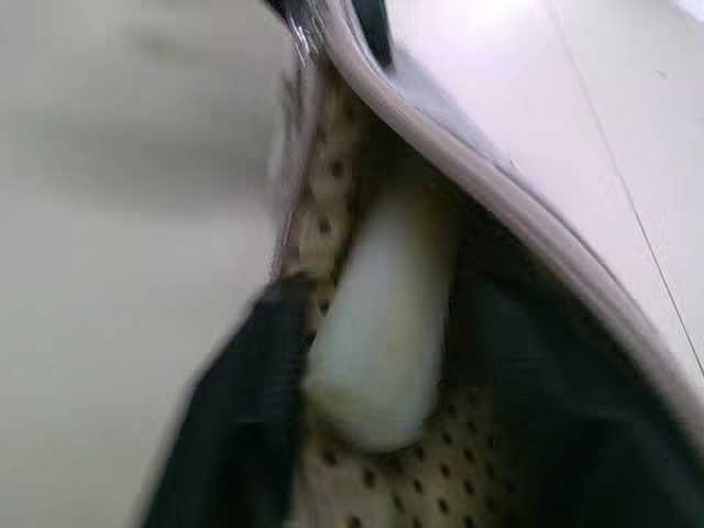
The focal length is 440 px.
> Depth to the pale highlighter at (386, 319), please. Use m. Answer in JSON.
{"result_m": 0.090}
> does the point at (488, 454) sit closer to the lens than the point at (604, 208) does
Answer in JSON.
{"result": true}
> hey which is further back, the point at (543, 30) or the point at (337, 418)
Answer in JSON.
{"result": "point at (543, 30)"}
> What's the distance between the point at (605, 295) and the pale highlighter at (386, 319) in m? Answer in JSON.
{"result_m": 0.040}
